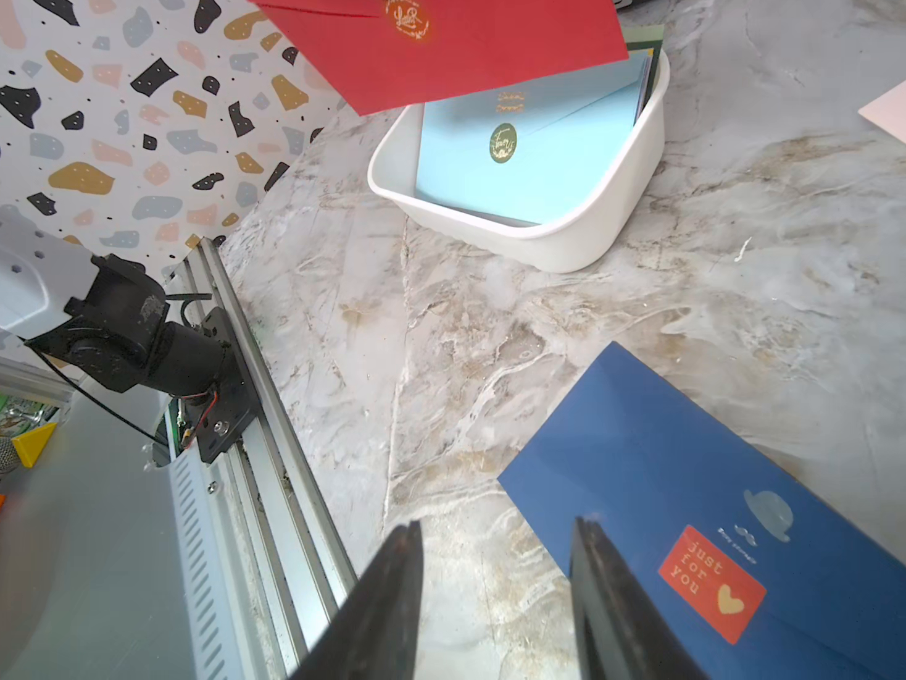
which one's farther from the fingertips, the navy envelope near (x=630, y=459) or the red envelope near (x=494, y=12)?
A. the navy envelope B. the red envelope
B.
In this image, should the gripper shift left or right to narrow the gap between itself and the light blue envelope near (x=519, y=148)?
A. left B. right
B.
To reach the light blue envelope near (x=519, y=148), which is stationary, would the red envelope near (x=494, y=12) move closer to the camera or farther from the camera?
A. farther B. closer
A.
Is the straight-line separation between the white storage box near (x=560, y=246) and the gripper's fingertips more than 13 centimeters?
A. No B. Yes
B.
